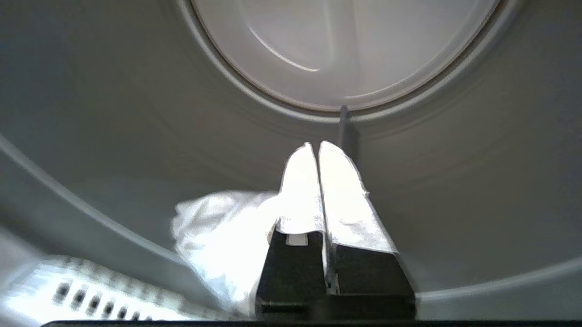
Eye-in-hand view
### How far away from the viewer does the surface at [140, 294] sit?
22.0 centimeters

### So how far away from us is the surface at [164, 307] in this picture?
22.2 centimeters

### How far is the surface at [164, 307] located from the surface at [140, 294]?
2.0 centimeters

